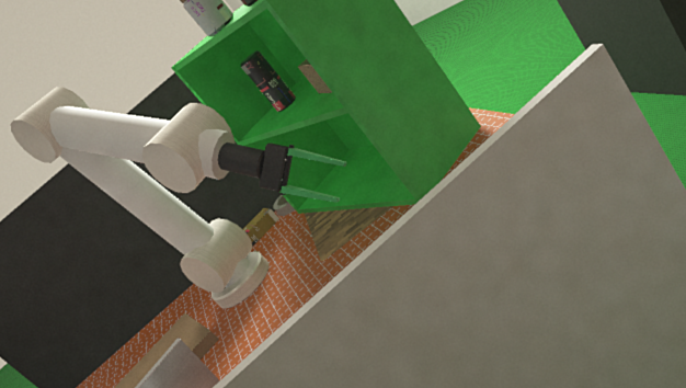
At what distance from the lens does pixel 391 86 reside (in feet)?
3.613

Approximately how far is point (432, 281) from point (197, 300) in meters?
0.821

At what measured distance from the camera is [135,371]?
1313 millimetres

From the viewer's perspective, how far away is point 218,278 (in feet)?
4.183

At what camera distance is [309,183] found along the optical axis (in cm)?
150.6

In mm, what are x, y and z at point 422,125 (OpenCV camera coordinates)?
(146, -126, 1136)

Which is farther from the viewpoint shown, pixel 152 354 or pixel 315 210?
pixel 315 210

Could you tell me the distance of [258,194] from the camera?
1.793m

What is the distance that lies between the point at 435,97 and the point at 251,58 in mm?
407

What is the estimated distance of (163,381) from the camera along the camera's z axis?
0.851m

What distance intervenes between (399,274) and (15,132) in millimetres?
878

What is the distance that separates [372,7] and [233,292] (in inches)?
25.11

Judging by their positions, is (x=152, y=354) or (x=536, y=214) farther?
(x=152, y=354)

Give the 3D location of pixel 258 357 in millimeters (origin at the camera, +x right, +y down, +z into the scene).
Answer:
(-106, 205, 766)

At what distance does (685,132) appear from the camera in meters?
2.012

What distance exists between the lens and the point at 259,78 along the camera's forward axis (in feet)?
4.320

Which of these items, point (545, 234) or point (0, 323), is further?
point (0, 323)
